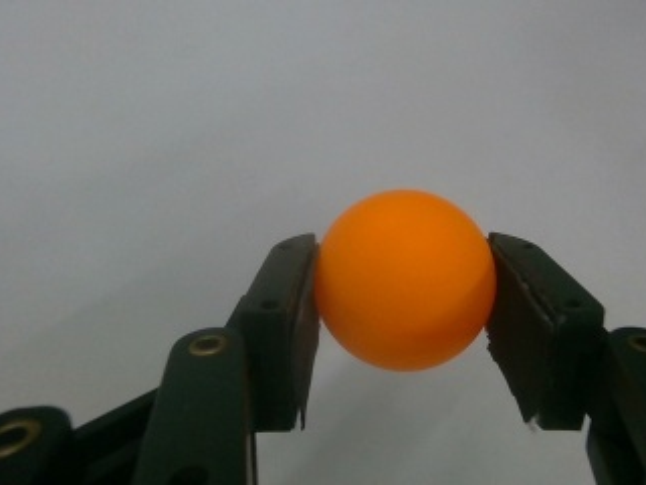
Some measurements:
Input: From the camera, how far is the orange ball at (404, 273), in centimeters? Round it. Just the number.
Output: 7
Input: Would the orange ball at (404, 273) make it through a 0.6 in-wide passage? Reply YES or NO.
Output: NO
